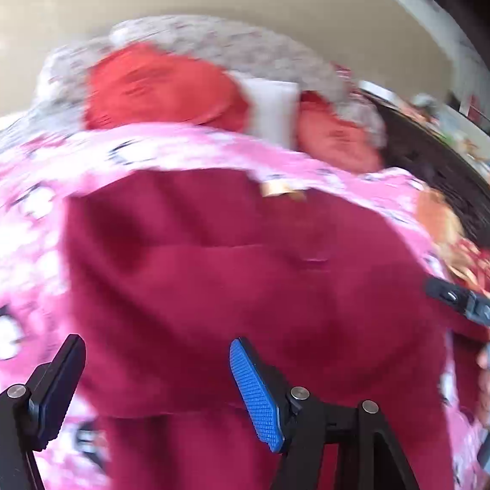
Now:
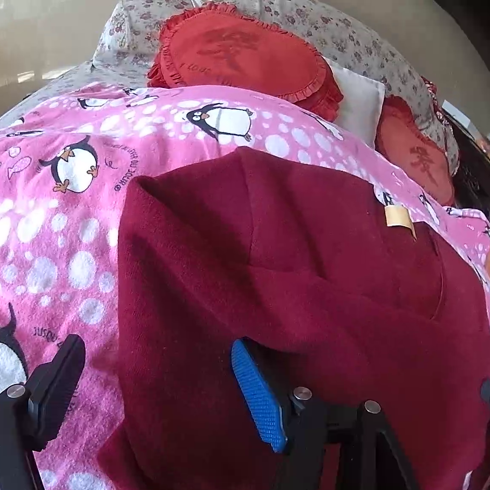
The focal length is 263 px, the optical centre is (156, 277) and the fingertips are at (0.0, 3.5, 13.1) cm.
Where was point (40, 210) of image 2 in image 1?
[17, 232]
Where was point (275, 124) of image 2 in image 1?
[174, 145]
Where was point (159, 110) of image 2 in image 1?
[90, 153]
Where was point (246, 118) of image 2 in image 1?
[153, 145]
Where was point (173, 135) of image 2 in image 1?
[100, 169]
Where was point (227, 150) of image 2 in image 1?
[130, 173]
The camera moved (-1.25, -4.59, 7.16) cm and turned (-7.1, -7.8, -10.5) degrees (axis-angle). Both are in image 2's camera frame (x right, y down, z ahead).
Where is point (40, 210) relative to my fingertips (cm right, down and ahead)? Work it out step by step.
Same point in image 1: (17, 232)
Lens distortion: too large to triangulate
Depth: about 15.0 cm
Right of the camera: about -7.3 cm
Down from the camera: about -4.2 cm
From the fingertips = (right, down, depth) - fingertips = (-7.3, -4.2, 15.0) - (0.0, 3.5, 13.1) = (-7.3, -7.7, 1.9) cm
Would the fingertips close on that exact spot? no
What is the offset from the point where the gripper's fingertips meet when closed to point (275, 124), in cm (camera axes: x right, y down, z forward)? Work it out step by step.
Same point in image 1: (174, 145)
Lens distortion: too large to triangulate
Depth: about 16.8 cm
Right of the camera: about 9.5 cm
Down from the camera: about -12.2 cm
From the fingertips = (right, down, depth) - fingertips = (9.5, -12.2, 16.8) - (0.0, 3.5, 13.1) = (9.5, -15.7, 3.7) cm
Would the fingertips close on that exact spot? no
